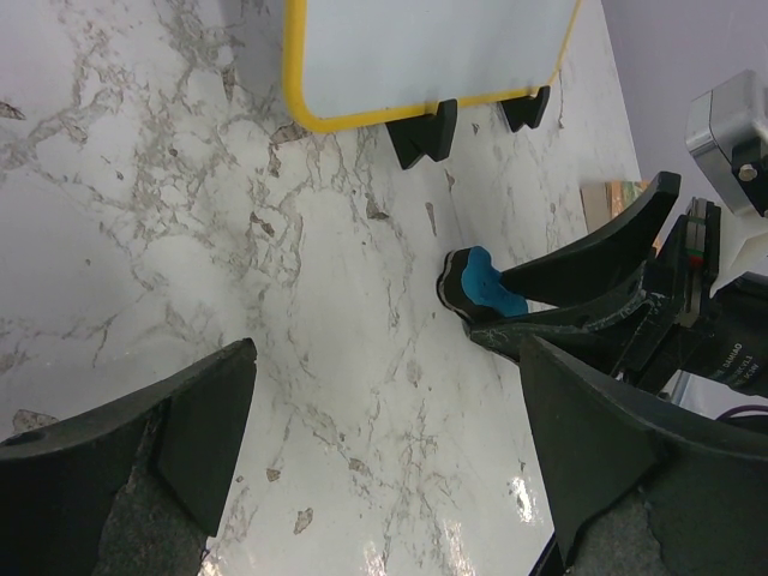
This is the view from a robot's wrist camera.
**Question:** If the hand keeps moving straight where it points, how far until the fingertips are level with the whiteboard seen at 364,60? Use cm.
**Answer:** Around 11.4 cm forward.

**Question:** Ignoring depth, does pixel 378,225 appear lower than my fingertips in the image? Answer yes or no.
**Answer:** No.

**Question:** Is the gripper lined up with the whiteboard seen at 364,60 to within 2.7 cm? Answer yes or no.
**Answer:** no

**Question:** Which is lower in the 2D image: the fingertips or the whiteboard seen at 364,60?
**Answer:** In the 2D image, the fingertips appear lower than the whiteboard seen at 364,60.

